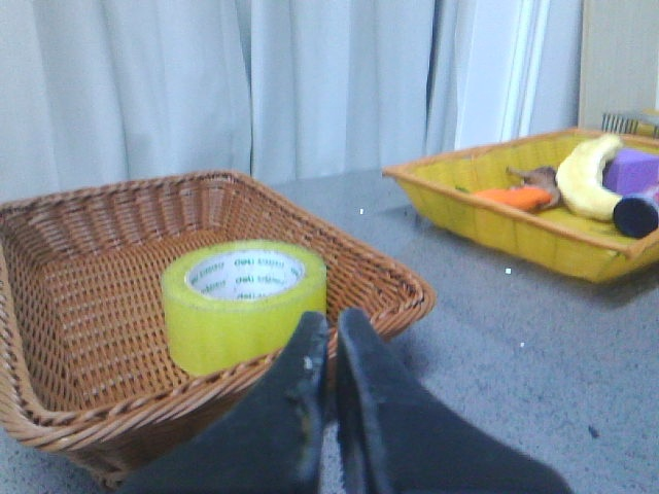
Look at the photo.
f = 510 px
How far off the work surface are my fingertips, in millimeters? 151 mm
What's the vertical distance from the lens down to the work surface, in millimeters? 226 mm
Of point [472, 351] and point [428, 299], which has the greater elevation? point [428, 299]
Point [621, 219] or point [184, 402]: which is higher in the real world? point [184, 402]
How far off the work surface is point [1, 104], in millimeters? 134 mm
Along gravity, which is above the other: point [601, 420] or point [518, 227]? point [518, 227]
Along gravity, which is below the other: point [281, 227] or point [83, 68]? point [281, 227]
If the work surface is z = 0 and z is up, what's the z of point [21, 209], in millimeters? 63 mm
